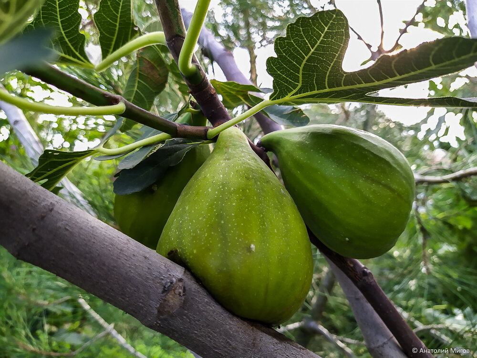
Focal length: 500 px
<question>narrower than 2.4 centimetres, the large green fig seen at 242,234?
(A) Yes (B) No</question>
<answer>(B)</answer>
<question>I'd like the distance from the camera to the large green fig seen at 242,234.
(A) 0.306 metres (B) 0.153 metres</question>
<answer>(B)</answer>
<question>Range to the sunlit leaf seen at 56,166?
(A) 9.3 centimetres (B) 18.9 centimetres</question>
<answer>(B)</answer>
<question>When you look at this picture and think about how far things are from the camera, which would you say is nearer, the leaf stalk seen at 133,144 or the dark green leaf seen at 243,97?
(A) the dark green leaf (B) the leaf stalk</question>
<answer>(B)</answer>
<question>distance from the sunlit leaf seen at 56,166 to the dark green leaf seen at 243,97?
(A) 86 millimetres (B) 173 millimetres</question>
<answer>(A)</answer>
